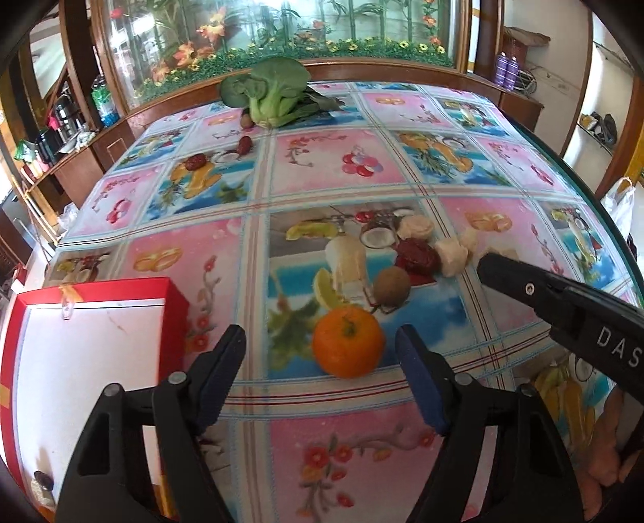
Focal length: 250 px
[request] Which one is more in the foreground, pixel <338, 369> or pixel <314, 275>?
[reply] Pixel <338, 369>.
[request] Tell me: pixel <477, 140> or pixel <519, 257>, which is nearer the camera?
[reply] Pixel <519, 257>.
[request] Quick check: how far is pixel <519, 257> from pixel <346, 325>? No need to be exact. Don't use digits.
[reply] Sixteen centimetres.
